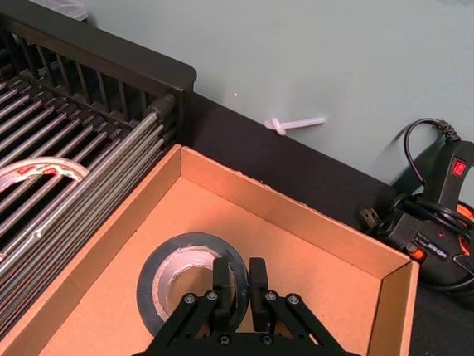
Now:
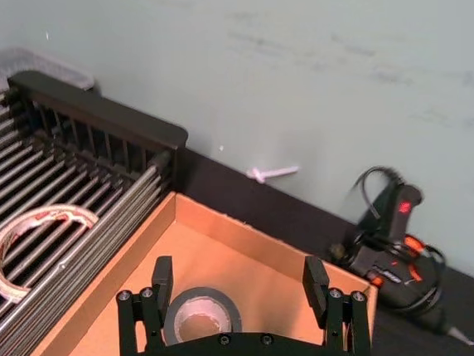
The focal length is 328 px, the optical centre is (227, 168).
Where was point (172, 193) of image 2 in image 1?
[177, 146]
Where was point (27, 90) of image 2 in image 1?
[4, 18]
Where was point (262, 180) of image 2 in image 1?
[282, 131]
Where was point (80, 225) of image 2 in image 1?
[72, 180]
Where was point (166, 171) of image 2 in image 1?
[169, 119]
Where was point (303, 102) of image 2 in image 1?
[340, 35]
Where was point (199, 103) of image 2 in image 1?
[210, 38]
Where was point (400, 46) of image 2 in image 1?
out of view
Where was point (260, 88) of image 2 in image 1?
[286, 17]
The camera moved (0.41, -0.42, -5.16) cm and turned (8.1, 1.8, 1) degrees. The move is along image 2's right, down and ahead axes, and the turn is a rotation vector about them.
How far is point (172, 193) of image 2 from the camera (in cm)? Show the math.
In image 1: (177, 146)
Lens distortion: small
Corrected for the turn = (177, 146) rotated by (-8.1, -1.8, -1) degrees = (166, 193)
Shift in x = 166 - 172 = -6 px, too small to triangulate
Depth by eye ~ 31.5 cm
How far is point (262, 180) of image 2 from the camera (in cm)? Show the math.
In image 1: (282, 131)
Lens distortion: small
Corrected for the turn = (282, 131) rotated by (-8.1, -1.8, -1) degrees = (271, 177)
Shift in x = 271 - 262 = 9 px, too small to triangulate
Depth by eye ~ 39.4 cm
